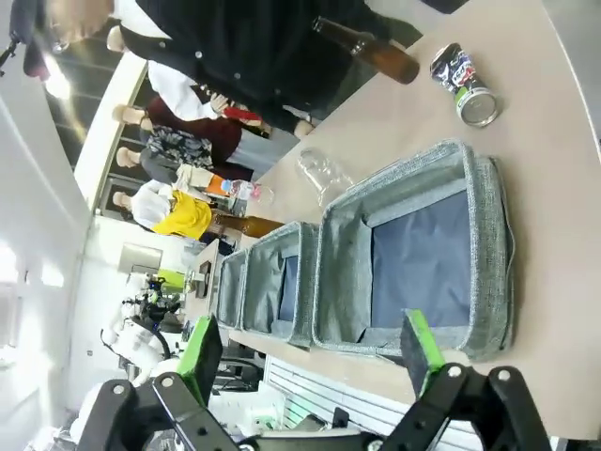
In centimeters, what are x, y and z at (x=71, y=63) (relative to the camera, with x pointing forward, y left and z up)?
(380.5, 342.6, 252.9)

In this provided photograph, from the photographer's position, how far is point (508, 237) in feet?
0.982

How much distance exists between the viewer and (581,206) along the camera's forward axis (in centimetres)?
24.6

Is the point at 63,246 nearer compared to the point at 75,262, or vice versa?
the point at 63,246

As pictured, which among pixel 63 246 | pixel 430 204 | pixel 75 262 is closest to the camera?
pixel 430 204

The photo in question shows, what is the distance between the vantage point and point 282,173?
1.045 m

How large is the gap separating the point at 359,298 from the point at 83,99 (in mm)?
5587

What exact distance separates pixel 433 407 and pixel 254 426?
1056 millimetres

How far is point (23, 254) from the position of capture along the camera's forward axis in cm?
272.0

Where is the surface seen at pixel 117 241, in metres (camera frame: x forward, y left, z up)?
(5.523, 3.298, -0.166)

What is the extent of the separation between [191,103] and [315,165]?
3.627 feet

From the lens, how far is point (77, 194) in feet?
14.934

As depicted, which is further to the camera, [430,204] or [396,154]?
[396,154]

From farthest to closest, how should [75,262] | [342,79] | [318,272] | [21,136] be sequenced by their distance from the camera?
[75,262]
[21,136]
[342,79]
[318,272]

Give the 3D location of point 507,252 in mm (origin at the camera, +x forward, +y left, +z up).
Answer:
(294, -204, -19)

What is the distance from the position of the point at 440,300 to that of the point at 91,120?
5.875 meters

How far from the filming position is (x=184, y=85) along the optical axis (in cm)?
152.6

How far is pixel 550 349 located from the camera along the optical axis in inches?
9.71

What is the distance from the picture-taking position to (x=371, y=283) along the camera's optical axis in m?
0.518

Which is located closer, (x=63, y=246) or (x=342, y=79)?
(x=342, y=79)

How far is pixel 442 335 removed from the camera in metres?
0.363

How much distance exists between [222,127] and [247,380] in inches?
74.51

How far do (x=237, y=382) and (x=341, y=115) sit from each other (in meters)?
2.278
